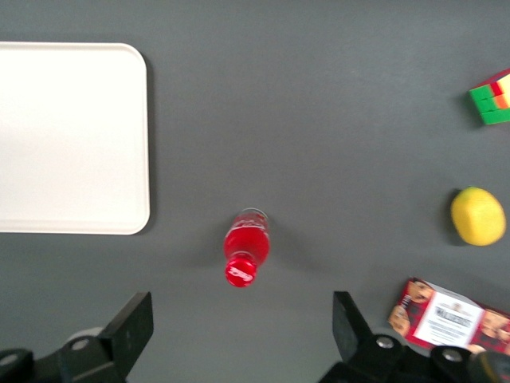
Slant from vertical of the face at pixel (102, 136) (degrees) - 90°
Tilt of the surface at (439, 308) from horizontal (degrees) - 4°
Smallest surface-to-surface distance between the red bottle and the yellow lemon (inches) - 10 inches
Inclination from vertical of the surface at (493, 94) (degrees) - 2°
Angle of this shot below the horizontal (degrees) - 82°
